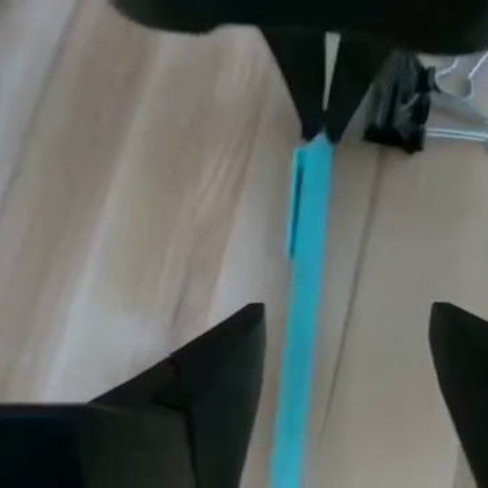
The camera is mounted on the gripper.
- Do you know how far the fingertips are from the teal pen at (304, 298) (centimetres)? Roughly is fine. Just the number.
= 4
